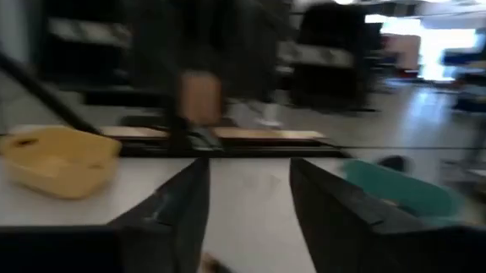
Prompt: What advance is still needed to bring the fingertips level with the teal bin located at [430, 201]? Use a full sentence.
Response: The along-axis distance from the fingertips to the teal bin located at [430, 201] works out to 23.7 cm.

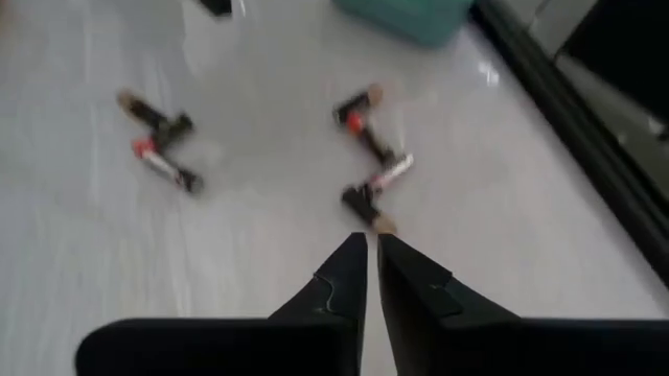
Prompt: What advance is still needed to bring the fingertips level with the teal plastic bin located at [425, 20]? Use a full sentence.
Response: The along-axis distance from the fingertips to the teal plastic bin located at [425, 20] works out to 24.8 cm.

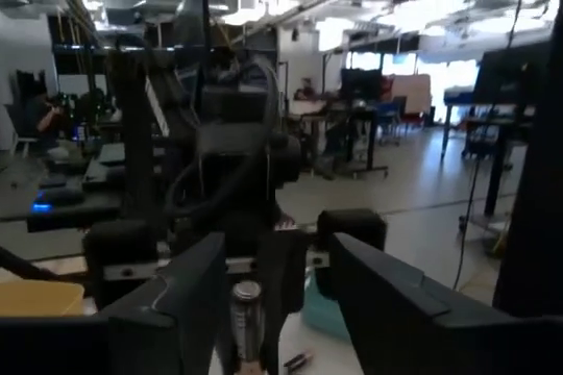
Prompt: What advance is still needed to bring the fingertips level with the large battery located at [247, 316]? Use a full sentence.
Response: The along-axis distance from the fingertips to the large battery located at [247, 316] works out to 2.5 cm.

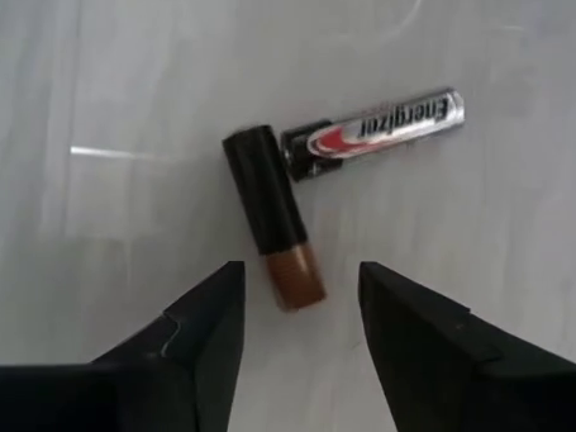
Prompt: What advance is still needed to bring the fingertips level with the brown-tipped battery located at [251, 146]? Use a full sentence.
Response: The along-axis distance from the fingertips to the brown-tipped battery located at [251, 146] works out to 1.2 cm.

